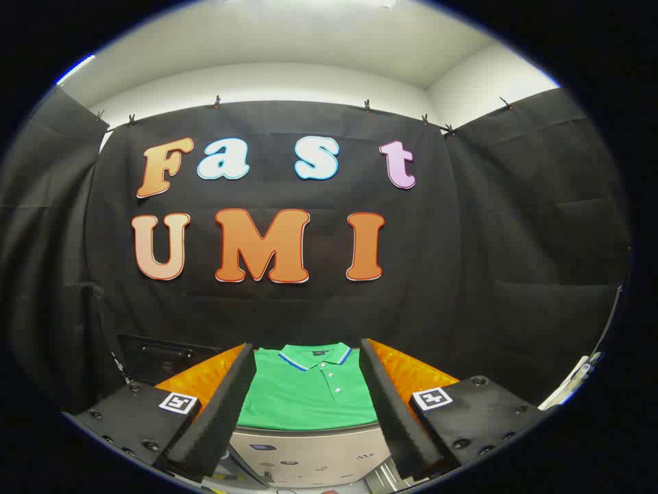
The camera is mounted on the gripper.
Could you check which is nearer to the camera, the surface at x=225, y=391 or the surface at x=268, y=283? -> surface at x=225, y=391
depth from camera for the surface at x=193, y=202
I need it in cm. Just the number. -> 75.2
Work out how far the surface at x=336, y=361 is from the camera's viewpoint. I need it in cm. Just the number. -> 46.3
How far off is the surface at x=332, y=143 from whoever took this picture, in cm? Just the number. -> 87.0
